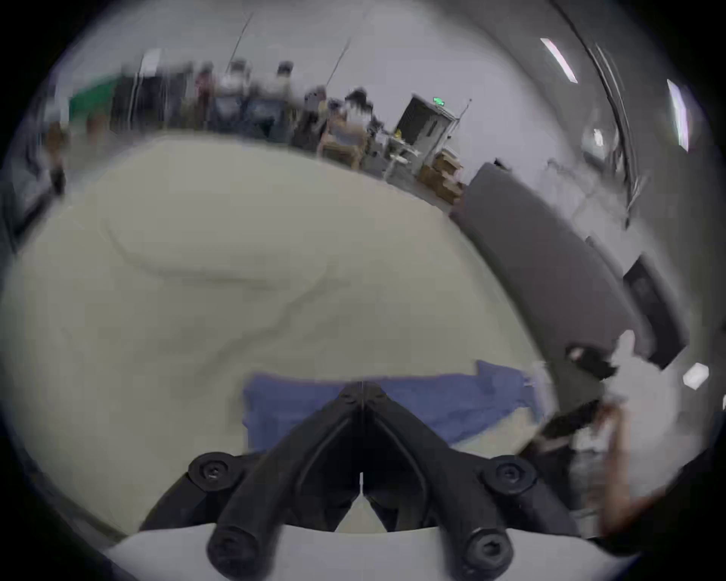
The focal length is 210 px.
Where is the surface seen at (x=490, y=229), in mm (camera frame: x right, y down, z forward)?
(759, -372, 1100)

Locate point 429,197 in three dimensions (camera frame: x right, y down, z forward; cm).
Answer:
(151.2, -214.4, 444.5)

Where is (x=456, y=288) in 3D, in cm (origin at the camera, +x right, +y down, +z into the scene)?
(33.2, -1.3, 71.5)

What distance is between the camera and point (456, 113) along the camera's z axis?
4.377 metres

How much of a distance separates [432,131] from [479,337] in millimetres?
7067

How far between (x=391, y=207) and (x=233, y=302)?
0.833 meters

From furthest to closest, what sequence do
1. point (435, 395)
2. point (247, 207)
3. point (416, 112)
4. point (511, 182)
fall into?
point (416, 112)
point (511, 182)
point (247, 207)
point (435, 395)

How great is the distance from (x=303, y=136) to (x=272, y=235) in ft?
14.047

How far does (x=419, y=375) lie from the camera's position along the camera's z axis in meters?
0.390

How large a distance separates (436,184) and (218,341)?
5963 mm

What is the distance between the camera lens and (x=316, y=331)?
0.347m

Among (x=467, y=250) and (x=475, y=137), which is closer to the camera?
(x=467, y=250)

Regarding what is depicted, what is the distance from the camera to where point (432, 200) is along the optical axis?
4.330 m

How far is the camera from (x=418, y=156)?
5.804 meters

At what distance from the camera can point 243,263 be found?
0.361 metres

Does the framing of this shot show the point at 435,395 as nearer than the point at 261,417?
No

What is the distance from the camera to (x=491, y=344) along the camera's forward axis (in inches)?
23.91

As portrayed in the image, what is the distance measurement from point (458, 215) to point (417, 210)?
17.76 inches

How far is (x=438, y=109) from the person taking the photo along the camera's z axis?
14.185 ft

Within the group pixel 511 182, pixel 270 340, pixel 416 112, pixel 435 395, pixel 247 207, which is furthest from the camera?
pixel 416 112

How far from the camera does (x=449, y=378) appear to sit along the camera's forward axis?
0.417 m

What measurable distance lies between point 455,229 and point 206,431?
1.453 m

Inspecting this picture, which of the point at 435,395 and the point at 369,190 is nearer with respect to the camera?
the point at 435,395
